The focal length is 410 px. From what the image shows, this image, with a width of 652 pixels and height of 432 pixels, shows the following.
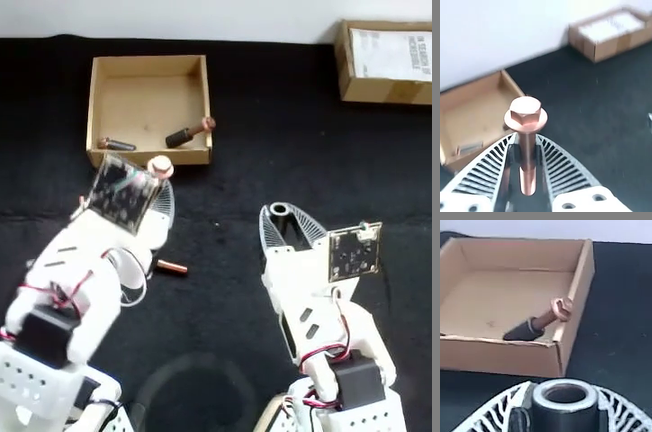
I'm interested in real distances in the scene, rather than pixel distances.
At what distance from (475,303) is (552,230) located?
0.143 meters

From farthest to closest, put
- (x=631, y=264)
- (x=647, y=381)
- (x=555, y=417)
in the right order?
(x=631, y=264) → (x=647, y=381) → (x=555, y=417)

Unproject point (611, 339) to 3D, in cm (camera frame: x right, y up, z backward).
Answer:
(5.6, -1.1, -35.2)

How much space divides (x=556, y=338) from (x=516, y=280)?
0.152 meters

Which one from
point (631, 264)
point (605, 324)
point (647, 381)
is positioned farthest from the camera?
point (631, 264)

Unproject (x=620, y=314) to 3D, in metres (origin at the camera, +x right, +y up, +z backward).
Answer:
(0.068, 0.011, -0.376)

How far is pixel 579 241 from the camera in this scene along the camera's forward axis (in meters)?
0.410

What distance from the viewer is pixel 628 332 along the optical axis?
0.356 metres

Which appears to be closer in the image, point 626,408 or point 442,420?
point 626,408

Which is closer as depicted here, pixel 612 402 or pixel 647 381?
pixel 612 402

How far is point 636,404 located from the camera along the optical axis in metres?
0.294

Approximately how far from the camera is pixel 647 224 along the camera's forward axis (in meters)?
0.455

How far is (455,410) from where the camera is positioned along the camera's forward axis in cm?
31.5

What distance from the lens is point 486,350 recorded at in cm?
32.2

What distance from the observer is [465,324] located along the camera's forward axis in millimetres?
393

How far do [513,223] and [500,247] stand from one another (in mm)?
76

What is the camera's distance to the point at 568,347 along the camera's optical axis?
0.335 metres

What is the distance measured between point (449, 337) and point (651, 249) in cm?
25.0

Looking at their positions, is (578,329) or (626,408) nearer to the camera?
(626,408)

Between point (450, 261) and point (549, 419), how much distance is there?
348 millimetres

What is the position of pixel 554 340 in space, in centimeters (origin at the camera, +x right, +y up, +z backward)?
(0.6, -1.0, -30.2)

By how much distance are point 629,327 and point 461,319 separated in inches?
6.15

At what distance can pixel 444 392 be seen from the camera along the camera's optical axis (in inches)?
13.02
